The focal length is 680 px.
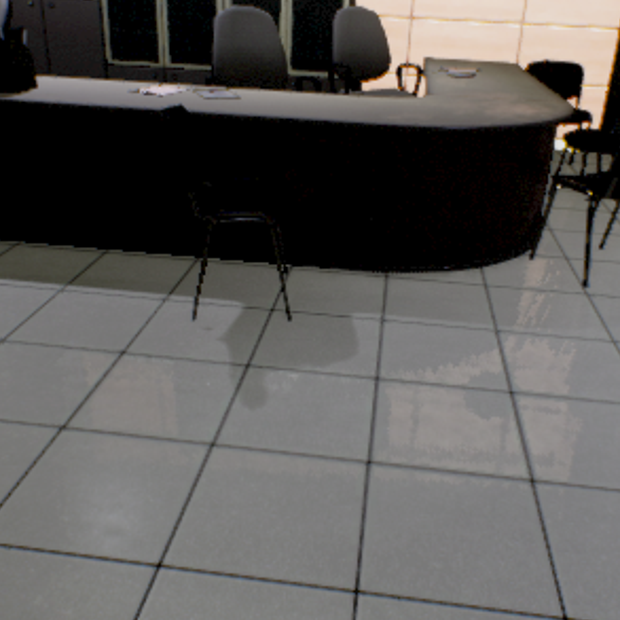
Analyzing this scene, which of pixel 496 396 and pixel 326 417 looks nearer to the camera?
pixel 326 417

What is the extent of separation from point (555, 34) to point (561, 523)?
5333 millimetres

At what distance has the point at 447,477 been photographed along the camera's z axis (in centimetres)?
208

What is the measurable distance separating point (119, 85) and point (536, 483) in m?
3.12

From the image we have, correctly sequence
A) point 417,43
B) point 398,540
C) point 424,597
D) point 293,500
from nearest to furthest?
point 424,597, point 398,540, point 293,500, point 417,43

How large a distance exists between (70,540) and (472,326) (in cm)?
187

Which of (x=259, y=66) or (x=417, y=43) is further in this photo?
(x=417, y=43)

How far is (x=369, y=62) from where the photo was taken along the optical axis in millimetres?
5396

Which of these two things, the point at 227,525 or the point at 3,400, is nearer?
the point at 227,525

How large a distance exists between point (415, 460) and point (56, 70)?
556cm

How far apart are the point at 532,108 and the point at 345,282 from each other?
57.9 inches

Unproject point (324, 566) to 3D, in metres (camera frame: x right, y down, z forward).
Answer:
(0.04, 0.65, 1.76)

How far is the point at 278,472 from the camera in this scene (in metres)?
2.08

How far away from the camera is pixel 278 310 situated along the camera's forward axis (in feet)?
10.1

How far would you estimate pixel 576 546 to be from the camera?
184cm

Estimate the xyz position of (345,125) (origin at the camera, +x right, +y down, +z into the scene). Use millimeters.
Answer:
(172, -863, 3125)

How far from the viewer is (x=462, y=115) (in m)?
3.42

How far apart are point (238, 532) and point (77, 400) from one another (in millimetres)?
860

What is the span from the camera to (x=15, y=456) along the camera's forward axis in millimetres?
2112

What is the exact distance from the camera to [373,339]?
286 centimetres

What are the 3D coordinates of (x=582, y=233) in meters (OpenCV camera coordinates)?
(1.72, -0.48, 4.20)

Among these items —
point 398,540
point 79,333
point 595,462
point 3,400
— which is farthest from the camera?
point 79,333

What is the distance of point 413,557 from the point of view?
1793 millimetres
